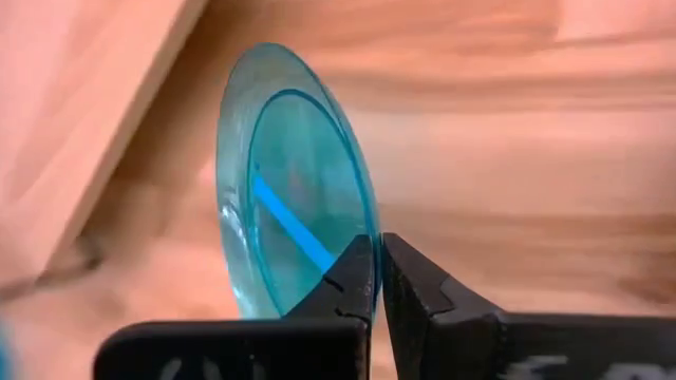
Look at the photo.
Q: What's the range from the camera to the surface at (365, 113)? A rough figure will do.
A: Approximately 0.20 meters.
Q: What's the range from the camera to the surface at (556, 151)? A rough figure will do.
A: Approximately 0.16 meters.
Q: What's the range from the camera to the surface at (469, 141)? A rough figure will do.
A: Approximately 0.18 meters.
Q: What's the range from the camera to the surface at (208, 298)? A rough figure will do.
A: Approximately 0.26 meters.
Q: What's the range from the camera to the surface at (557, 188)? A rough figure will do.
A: Approximately 0.16 meters.
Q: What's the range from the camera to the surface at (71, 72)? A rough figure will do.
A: Approximately 0.23 meters.
